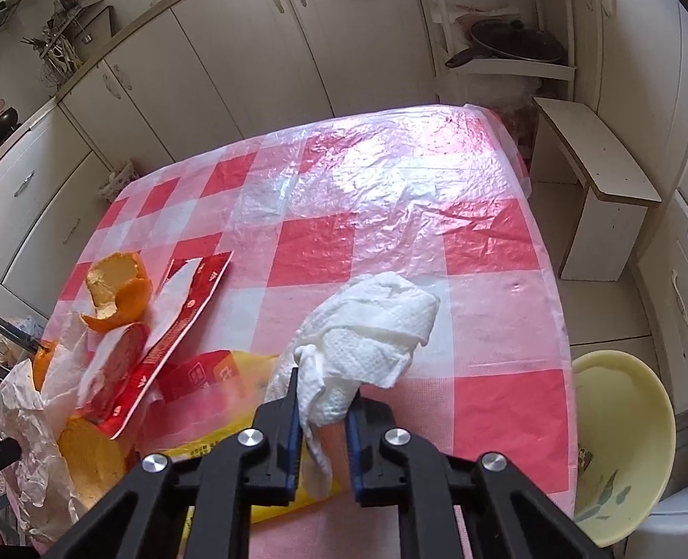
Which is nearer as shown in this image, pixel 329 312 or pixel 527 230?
pixel 329 312

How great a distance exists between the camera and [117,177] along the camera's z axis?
101.8cm

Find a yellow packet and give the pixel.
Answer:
(233, 428)

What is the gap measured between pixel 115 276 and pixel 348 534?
0.260 meters

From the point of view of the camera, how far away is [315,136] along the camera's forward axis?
283mm

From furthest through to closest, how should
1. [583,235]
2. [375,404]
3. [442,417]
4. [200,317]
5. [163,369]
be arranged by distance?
[583,235] → [200,317] → [163,369] → [442,417] → [375,404]

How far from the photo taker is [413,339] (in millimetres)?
102

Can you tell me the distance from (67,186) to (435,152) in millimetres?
1480

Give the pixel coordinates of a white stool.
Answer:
(598, 185)

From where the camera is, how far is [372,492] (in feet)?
0.202

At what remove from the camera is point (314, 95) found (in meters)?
0.926

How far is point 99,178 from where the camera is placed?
1089mm

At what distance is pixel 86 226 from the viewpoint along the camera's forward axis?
102.9 centimetres

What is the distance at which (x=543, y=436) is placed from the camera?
0.102 meters

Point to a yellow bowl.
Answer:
(622, 443)

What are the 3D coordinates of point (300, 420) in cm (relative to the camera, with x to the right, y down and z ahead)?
(-1.3, 4.2, 8.5)

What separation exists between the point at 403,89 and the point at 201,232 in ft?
2.999

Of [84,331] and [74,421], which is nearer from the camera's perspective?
[74,421]

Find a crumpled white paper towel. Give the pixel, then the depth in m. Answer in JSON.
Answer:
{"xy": [376, 327], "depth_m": 0.100}

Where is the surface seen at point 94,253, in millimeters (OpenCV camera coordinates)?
(-313, -40, 301)

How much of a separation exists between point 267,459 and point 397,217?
0.163 m
